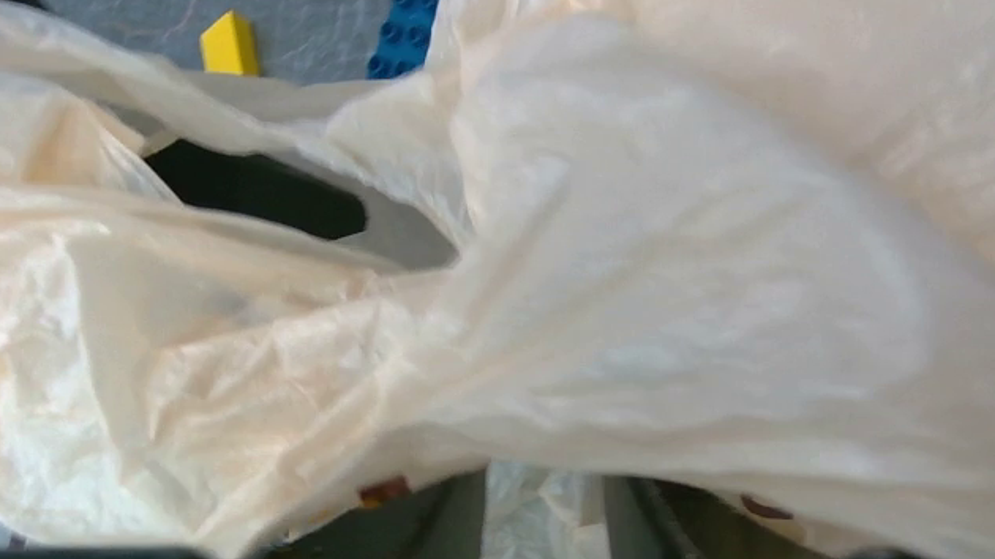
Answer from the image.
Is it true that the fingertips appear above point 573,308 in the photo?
no
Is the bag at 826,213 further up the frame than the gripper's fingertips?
yes
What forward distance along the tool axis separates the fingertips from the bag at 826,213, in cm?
approximately 3.2 centimetres
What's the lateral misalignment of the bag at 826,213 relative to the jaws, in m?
0.059 metres to the right
